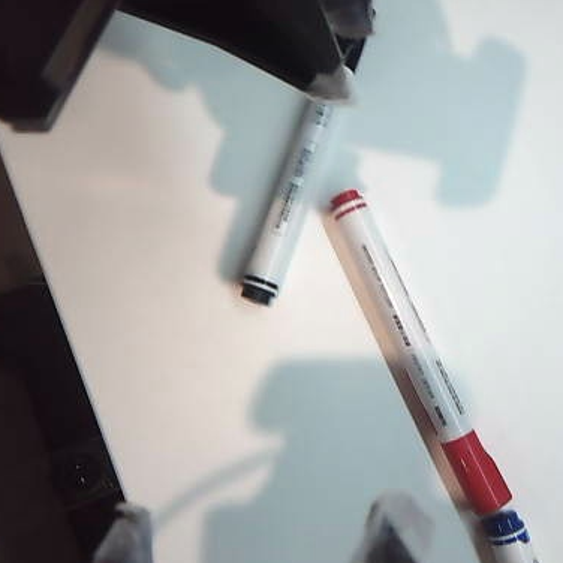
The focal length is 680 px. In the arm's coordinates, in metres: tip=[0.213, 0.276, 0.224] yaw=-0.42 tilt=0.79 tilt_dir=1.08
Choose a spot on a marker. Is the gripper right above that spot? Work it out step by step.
Marker: pixel (378, 285)
Where the gripper would land: (272, 443)
Offset right in the picture ≈ 0.043 m
Offset up in the picture ≈ 0.066 m
Picture right, in the arm's axes = (cos(yaw), sin(yaw)) = (cos(-0.42), sin(-0.42)) = (0.913, -0.408)
Picture up, in the arm's axes = (-sin(yaw), cos(yaw)) = (0.408, 0.913)
Move = offset right * picture right + offset up * picture up = 0.043 * (0.913, -0.408) + 0.066 * (0.408, 0.913) = (0.066, 0.043) m
Goal = tip + move = (0.213, 0.276) + (0.066, 0.043) = (0.279, 0.319) m
Distance to move = sqrt(0.066^2 + 0.043^2) = 0.079 m
Lined up (within 0.02 m)? 0.079 >= 0.02, so no
